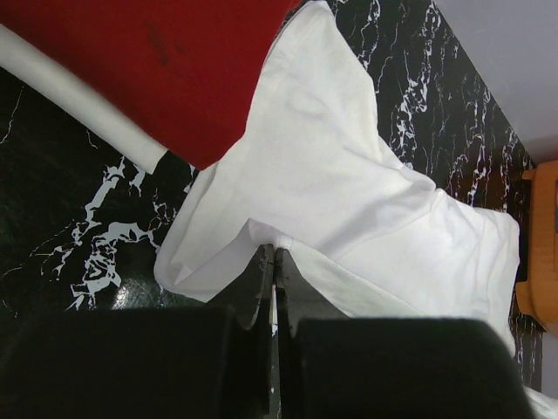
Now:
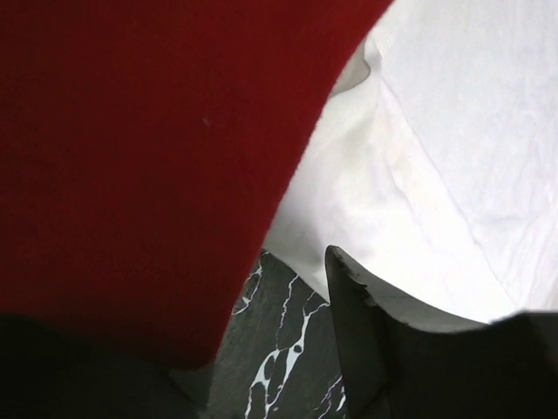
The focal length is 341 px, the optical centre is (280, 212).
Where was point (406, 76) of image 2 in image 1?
[308, 84]
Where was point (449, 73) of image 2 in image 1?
[335, 80]
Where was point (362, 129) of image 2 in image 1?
[290, 114]
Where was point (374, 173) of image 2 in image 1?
[306, 138]
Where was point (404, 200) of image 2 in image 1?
[331, 154]
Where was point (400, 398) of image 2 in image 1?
on the gripper
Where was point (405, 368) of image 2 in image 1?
on the gripper
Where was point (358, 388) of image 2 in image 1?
on the gripper
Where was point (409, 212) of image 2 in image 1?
[337, 162]
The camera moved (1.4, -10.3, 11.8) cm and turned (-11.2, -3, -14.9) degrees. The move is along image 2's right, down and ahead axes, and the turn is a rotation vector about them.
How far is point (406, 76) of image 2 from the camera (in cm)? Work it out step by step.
In image 1: (308, 84)
Lens distortion: small
With the camera's turn undone = (308, 84) rotated by (11.2, 3, 14.9) degrees = (374, 16)
Shift in y = 16 - 76 = -60 px
Pixels from centre = 16 - 212 = -196 px
Depth = (focal length · move down - pixels from centre · move ahead) / shift = (341 · (-10.3) - (-196) · 11.8) / (-60) = (-3512.3 - (-2312.8)) / (-60) = -1199.5 / (-60) = 20.0 cm
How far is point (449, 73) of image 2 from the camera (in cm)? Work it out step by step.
In image 1: (335, 80)
Lens distortion: small
With the camera's turn undone = (335, 80) rotated by (11.2, 3, 14.9) degrees = (405, 18)
Shift in y = 18 - 73 = -55 px
Pixels from centre = 18 - 212 = -194 px
Depth = (focal length · move down - pixels from centre · move ahead) / shift = (341 · (-10.3) - (-194) · 11.8) / (-55) = (-3512.3 - (-2289.2)) / (-55) = -1223.1 / (-55) = 22.2 cm
